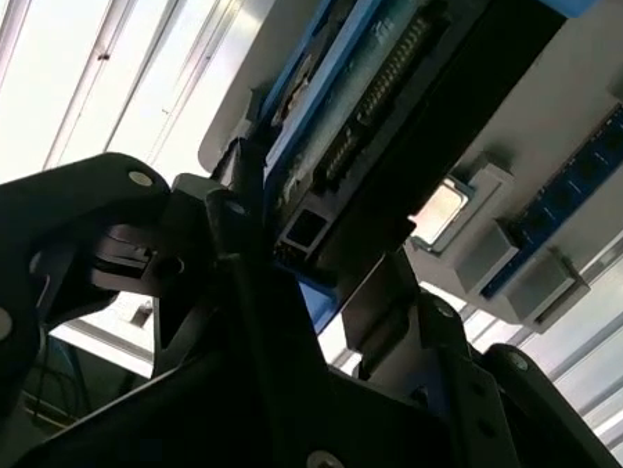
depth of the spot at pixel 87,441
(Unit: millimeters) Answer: 63 mm.
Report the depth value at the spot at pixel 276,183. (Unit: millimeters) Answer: 142 mm.
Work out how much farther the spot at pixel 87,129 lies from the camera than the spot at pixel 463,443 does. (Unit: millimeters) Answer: 180 mm.
